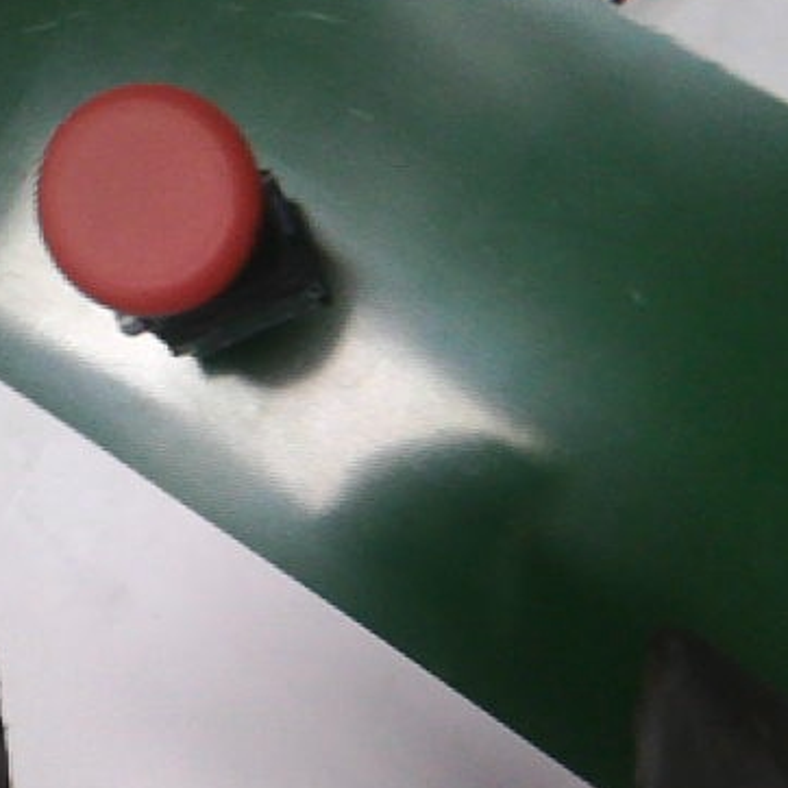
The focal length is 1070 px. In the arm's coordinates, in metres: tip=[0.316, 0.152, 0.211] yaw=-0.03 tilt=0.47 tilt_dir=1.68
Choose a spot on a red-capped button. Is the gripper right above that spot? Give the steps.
Red-capped button: pixel (151, 203)
Spot straight below the gripper: (380, 628)
Offset right in the image ~ -0.025 m
Offset up in the image ~ 0.065 m
Image right, in the arm's axes = (cos(yaw), sin(yaw)) = (cos(-0.03), sin(-0.03)) = (1.000, -0.030)
Image up, in the arm's axes = (-sin(yaw), cos(yaw)) = (0.030, 1.000)
Move = offset right * image right + offset up * image up = -0.025 * (1.000, -0.030) + 0.065 * (0.030, 1.000) = (-0.023, 0.066) m
Target = tip + move = (0.316, 0.152) + (-0.023, 0.066) = (0.293, 0.218) m
Length of the move = sqrt((-0.023)**2 + 0.066**2) = 0.070 m
Lined up (within 0.02 m)? 0.070 >= 0.02, so no
